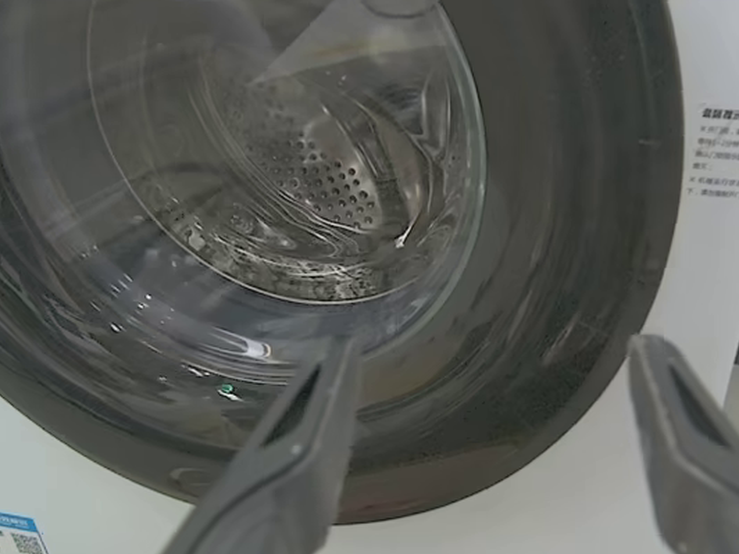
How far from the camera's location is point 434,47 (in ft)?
1.222

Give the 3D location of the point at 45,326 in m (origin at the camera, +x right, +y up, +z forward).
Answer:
(-0.215, -0.034, 0.497)

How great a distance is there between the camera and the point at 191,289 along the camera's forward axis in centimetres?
50.9

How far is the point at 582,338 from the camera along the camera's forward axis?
0.357 meters

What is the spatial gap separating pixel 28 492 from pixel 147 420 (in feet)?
0.650

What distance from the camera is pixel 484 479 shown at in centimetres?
41.4

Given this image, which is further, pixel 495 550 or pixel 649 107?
pixel 495 550

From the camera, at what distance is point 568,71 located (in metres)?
0.309

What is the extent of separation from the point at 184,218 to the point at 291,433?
0.426 m

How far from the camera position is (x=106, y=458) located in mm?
514

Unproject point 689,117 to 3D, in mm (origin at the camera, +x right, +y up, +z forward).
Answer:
(162, 83, 334)

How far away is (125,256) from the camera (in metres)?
0.503

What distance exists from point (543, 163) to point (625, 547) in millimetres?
309

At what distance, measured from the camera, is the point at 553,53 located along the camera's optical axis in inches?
12.17

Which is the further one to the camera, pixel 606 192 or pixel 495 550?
pixel 495 550

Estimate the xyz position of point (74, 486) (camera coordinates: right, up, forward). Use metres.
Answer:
(-0.241, -0.173, 0.598)

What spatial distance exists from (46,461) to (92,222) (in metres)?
0.225

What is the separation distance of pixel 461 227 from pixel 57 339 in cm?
28.9

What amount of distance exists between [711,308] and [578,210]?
11.3 centimetres

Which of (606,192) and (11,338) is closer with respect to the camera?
(606,192)

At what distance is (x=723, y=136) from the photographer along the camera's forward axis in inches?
13.13
